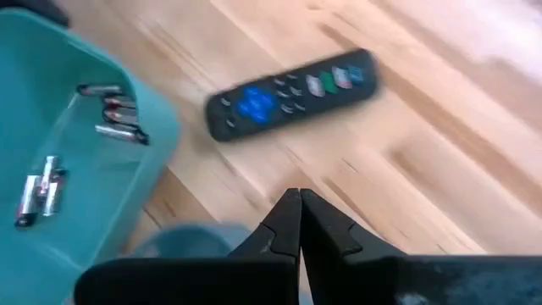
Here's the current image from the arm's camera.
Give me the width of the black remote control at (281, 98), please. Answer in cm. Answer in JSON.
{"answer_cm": 3.7}

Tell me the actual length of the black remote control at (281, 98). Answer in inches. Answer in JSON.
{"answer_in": 5.2}

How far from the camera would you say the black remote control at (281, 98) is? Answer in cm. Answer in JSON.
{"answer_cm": 20.5}

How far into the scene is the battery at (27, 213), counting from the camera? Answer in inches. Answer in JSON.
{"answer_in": 9.5}

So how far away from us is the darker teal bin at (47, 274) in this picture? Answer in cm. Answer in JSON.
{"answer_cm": 23.2}

